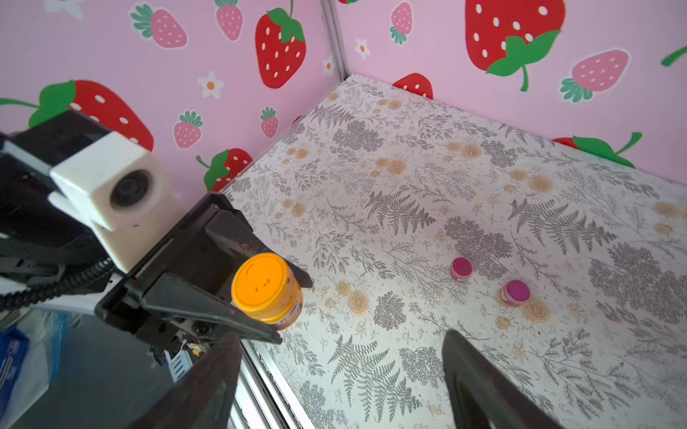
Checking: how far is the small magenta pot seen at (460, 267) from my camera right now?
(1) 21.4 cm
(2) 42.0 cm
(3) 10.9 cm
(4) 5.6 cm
(2)
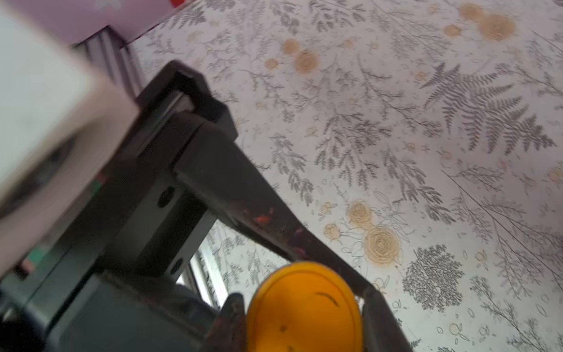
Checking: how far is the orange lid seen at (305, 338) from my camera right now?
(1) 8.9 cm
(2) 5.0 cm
(1)
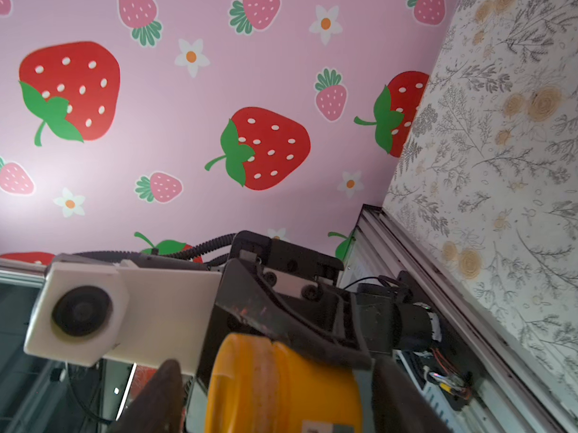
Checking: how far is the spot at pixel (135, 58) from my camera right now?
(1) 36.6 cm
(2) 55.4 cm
(2)
